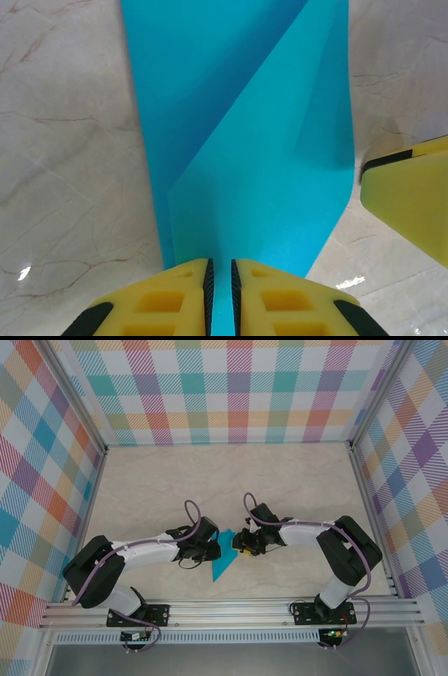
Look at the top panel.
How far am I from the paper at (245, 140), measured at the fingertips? My estimate: 4.9 centimetres.
